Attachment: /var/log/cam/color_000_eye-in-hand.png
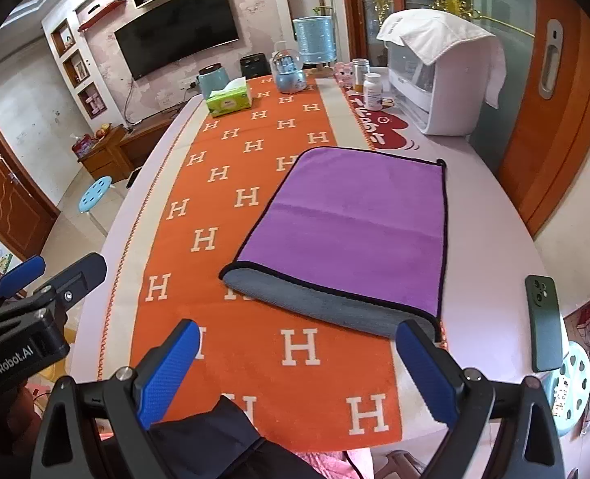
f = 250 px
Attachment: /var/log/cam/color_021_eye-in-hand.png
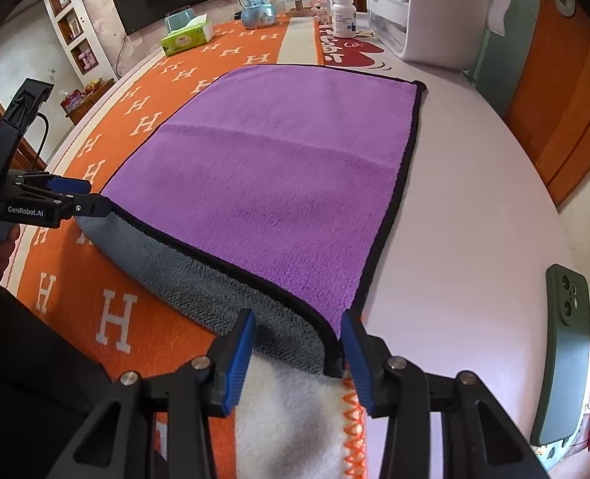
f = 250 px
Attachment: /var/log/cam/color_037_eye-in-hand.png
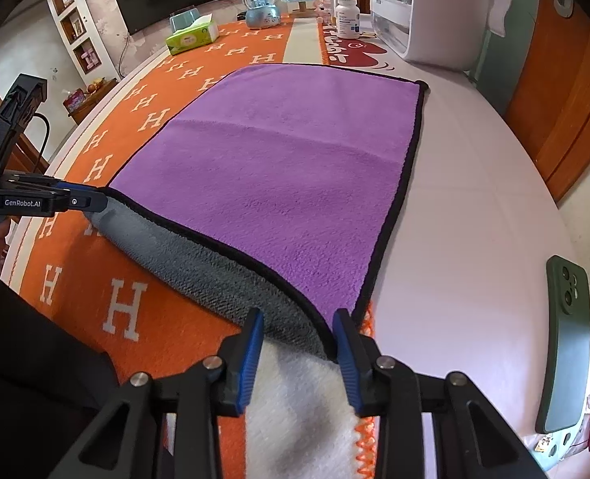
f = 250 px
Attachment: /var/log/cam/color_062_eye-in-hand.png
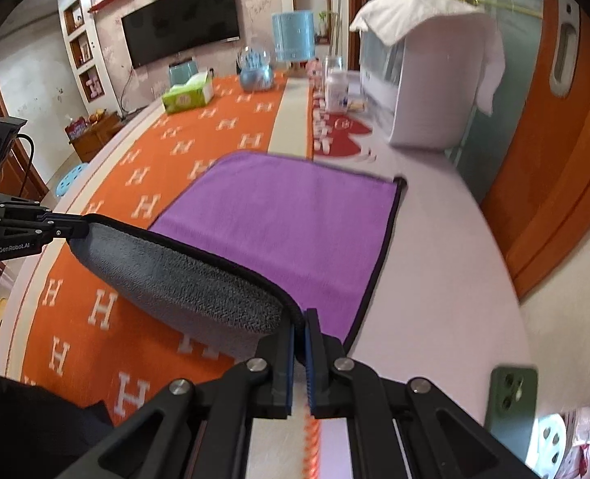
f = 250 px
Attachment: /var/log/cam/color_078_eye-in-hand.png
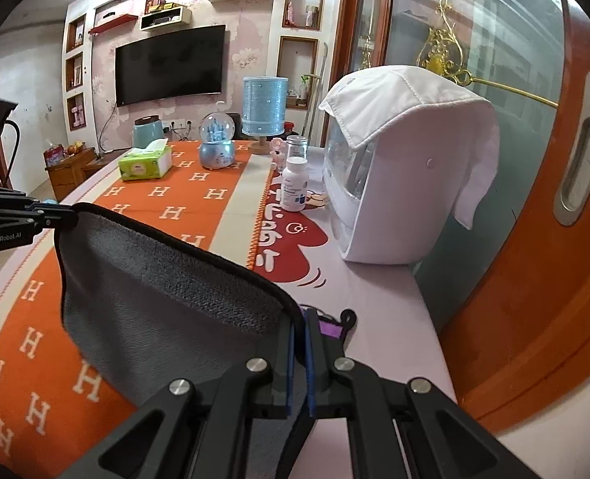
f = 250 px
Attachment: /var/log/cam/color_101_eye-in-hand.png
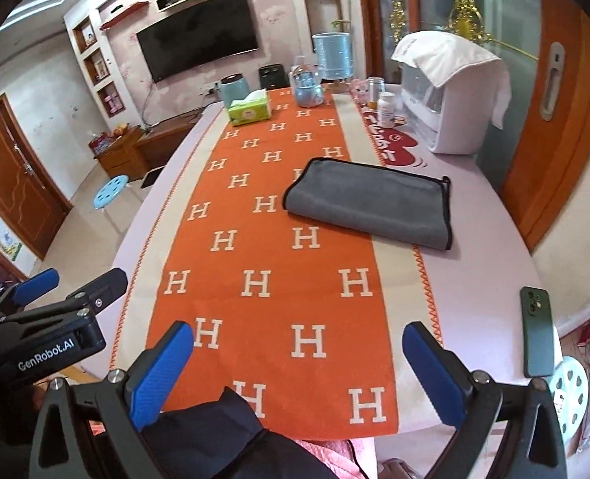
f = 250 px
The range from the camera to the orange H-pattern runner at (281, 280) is 38 cm.
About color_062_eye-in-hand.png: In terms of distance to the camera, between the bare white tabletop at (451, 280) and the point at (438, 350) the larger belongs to the bare white tabletop at (451, 280).
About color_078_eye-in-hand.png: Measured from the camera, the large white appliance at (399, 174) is 27 cm away.
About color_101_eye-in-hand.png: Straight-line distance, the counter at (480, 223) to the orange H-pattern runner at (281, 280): 39 cm.
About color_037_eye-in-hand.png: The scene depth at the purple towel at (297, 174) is 20 cm.
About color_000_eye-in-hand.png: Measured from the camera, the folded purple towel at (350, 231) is 36 cm away.
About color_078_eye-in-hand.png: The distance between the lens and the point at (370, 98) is 24 cm.
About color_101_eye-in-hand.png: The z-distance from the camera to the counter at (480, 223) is 38 cm.
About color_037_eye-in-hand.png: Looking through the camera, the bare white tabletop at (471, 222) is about 16 cm away.
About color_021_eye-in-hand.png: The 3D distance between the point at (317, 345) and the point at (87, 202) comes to 21 cm.
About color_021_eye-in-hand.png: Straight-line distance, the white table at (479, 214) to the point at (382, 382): 18 cm.
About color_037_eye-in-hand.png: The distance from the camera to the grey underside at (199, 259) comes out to 16 cm.
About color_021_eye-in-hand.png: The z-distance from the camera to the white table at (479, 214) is 17 cm.
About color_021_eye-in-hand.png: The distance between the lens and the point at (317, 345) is 12 cm.
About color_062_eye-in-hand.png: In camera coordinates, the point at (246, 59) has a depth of 58 cm.
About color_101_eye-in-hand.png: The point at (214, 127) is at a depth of 80 cm.
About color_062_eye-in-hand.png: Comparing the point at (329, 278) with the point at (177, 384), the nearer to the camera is the point at (177, 384).
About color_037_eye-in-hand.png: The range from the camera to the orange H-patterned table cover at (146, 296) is 16 cm.
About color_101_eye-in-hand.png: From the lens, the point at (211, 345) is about 32 cm away.
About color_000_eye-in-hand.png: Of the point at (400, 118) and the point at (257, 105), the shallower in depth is the point at (400, 118).
